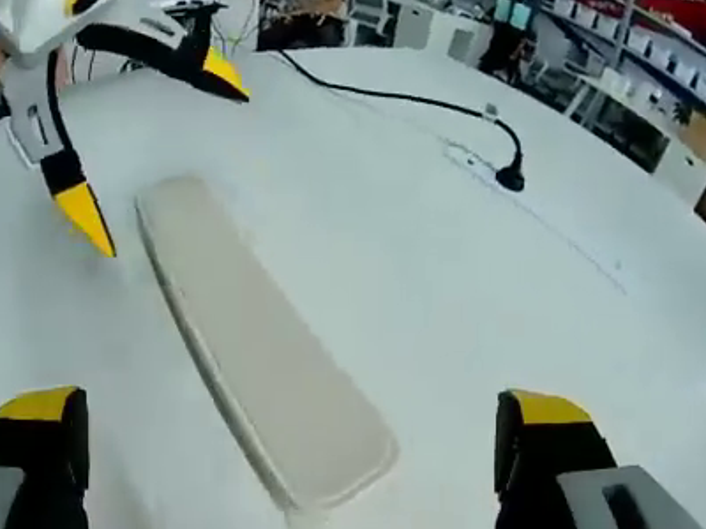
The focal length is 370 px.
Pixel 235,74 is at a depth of 24.6 centimeters.
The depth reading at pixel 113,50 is 17.8 centimeters.
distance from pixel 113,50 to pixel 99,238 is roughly 13.0 centimeters
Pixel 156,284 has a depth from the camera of 21.7 centimeters.
